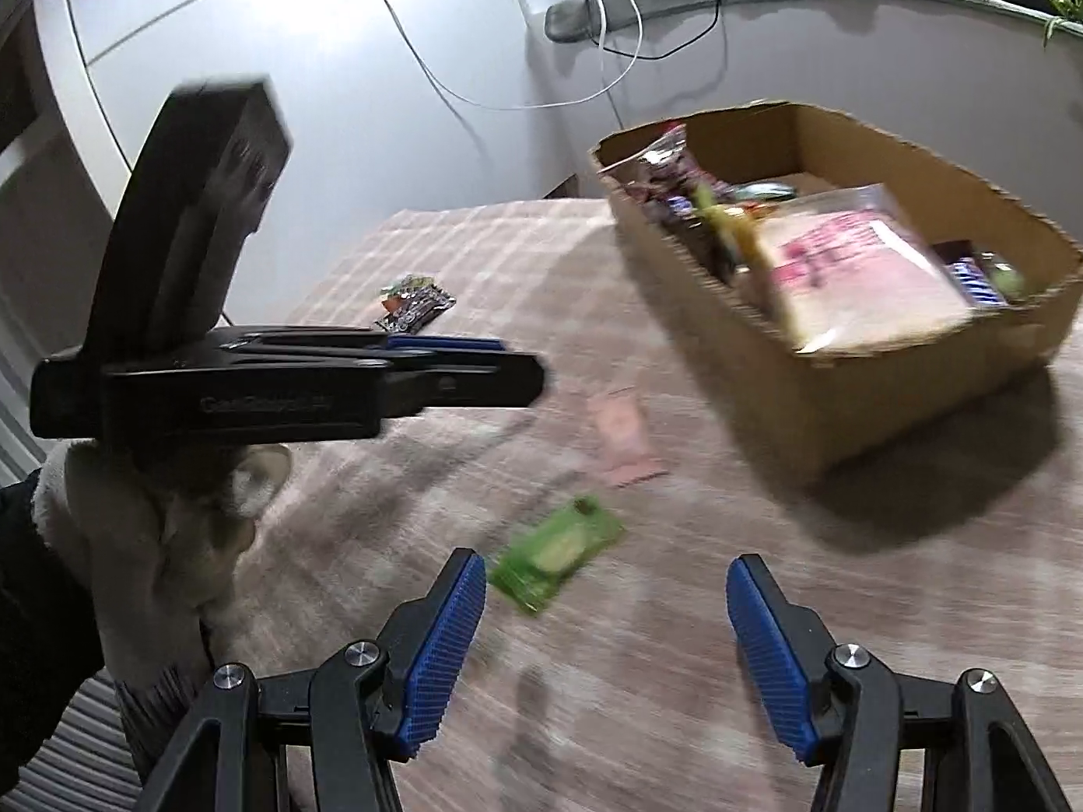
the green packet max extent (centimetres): 5
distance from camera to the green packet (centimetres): 16
